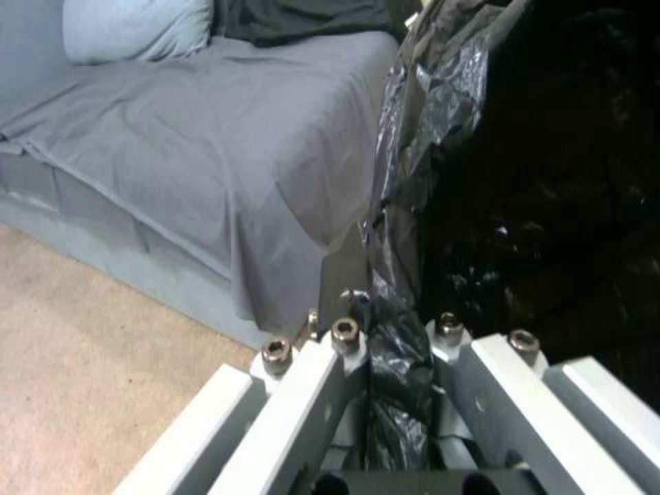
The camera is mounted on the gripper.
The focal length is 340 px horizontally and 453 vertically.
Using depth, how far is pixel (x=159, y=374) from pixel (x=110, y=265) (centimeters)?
approximately 30.1 cm
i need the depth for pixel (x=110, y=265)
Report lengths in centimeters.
approximately 81.9 cm
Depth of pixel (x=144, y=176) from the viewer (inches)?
approximately 19.8 in
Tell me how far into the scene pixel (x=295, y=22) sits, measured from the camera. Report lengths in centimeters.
approximately 79.5 cm
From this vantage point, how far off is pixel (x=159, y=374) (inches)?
approximately 25.9 in
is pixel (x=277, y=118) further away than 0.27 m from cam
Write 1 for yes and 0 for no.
1
